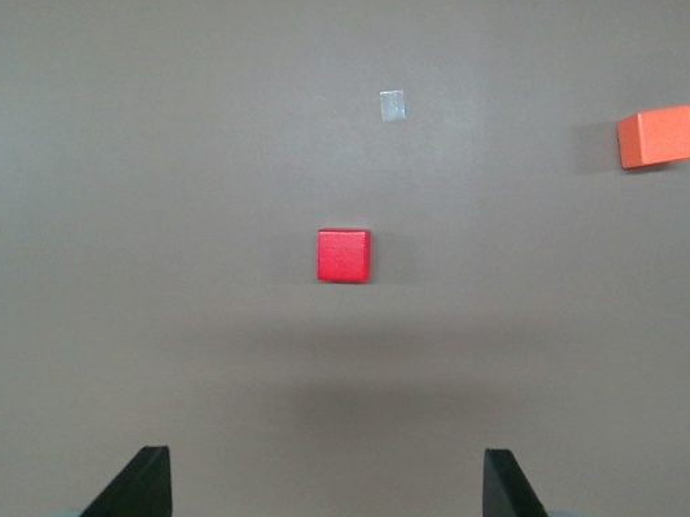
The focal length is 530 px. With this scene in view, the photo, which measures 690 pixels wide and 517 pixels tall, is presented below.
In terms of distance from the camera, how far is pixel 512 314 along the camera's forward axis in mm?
559

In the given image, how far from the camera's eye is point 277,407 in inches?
23.25

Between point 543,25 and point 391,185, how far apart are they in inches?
8.80

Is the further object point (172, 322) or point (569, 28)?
point (172, 322)

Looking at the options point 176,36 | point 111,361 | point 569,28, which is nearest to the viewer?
point 569,28

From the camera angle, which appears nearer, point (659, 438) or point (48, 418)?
point (659, 438)

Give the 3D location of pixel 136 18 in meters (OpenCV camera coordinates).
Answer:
(-0.221, -0.255, 0.568)

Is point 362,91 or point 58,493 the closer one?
point 362,91

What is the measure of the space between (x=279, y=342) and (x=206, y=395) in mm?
104

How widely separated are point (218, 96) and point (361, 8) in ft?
0.573

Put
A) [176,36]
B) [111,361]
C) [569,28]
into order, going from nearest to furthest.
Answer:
1. [569,28]
2. [176,36]
3. [111,361]

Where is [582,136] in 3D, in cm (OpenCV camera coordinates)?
(24.4, -12.6, 53.7)

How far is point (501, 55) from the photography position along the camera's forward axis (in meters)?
0.538

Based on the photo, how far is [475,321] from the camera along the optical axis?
1.847 feet

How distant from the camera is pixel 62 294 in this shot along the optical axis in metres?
0.602

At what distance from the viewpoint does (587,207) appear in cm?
54.3

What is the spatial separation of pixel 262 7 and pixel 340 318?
338 millimetres

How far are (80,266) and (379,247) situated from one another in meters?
0.333

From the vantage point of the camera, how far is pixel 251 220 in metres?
0.576

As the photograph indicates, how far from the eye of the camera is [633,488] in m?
0.562

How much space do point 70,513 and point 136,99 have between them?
47.9 cm

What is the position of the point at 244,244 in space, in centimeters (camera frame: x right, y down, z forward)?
(-10.8, -1.5, 57.9)

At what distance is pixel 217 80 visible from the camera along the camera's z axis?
56.6cm
